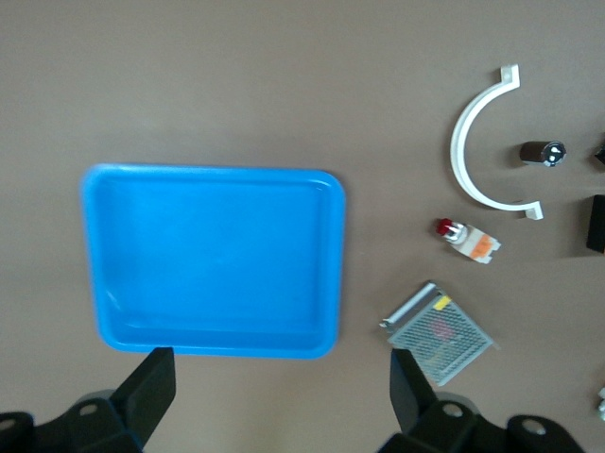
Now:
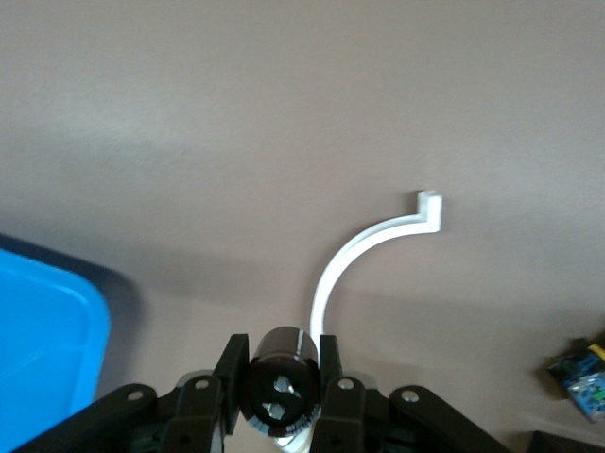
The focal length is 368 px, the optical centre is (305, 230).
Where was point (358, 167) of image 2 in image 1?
[461, 64]
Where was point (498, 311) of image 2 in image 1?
[559, 128]
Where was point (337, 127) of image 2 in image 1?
[443, 43]
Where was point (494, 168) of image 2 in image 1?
[541, 41]
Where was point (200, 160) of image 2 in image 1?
[366, 86]
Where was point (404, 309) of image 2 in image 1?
[503, 142]
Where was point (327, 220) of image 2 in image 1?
[448, 101]
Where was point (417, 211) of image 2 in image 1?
[501, 80]
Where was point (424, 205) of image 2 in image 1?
[507, 73]
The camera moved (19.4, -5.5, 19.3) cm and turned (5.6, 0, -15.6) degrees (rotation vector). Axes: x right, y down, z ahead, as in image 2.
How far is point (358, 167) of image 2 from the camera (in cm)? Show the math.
Same point in image 1: (461, 64)
Lens distortion: small
With the camera's turn undone = (461, 64) rotated by (-5.6, 0, 15.6) degrees = (489, 151)
Shift in x = 489 − 358 = 131 px
Pixels from centre = 489 − 305 = 184 px
Depth = (focal length × move right − pixels from centre × move ahead) / shift = (368 × 19.4 − 184 × 19.3) / 131 = (7139.2 − 3551.2) / 131 = 3588 / 131 = 27.4 cm
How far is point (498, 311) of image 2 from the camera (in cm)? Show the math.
Same point in image 1: (559, 128)
Lens distortion: small
With the camera's turn undone = (559, 128) rotated by (-5.6, 0, 15.6) degrees = (569, 236)
Shift in y = 236 − 311 = -75 px
Pixels from centre = 236 − 230 = 6 px
Depth = (focal length × move down − pixels from centre × move ahead) / shift = (368 × (-5.5) − 6 × 19.3) / (-75) = (-2024 − 115.8) / (-75) = -2139.8 / (-75) = 28.5 cm
